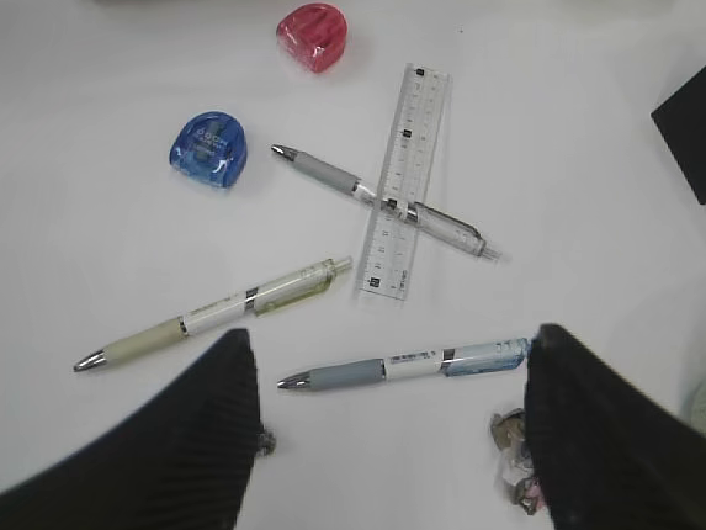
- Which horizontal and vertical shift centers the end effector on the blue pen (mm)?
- Jog 63 mm right and 136 mm down.
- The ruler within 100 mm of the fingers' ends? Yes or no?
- no
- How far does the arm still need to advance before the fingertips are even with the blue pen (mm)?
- Close to 172 mm.
